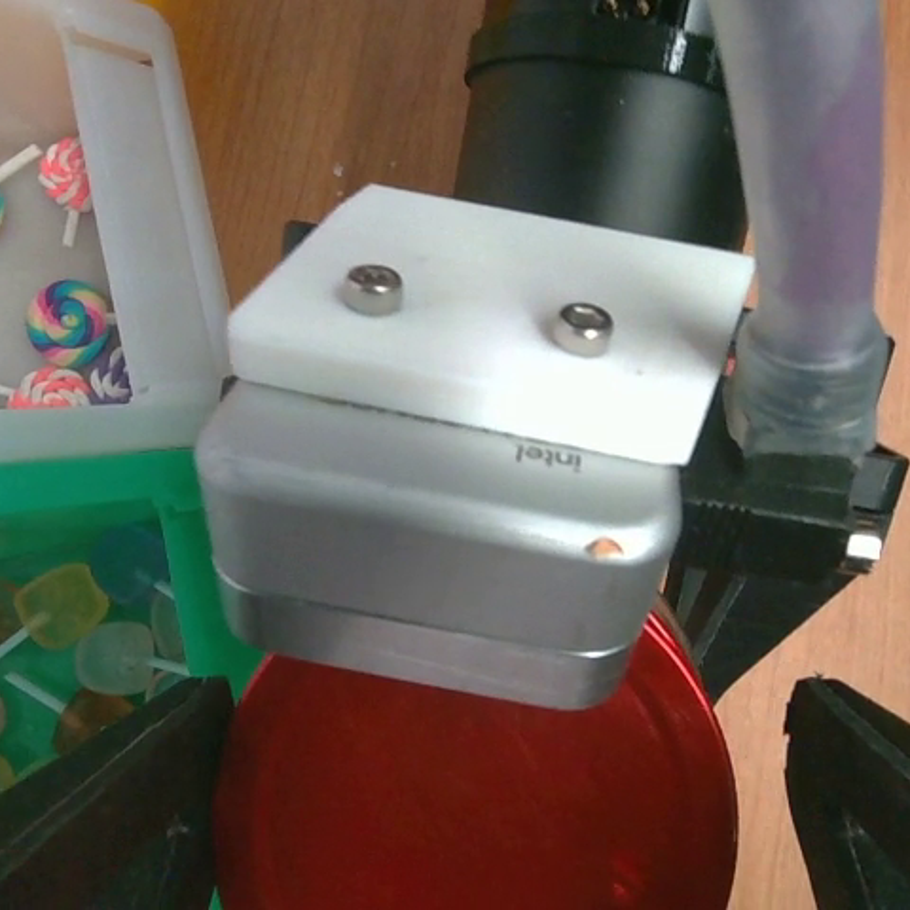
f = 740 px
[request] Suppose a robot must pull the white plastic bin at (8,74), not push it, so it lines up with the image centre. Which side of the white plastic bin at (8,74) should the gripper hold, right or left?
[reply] right
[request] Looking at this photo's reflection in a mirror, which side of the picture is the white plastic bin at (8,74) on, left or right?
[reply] right
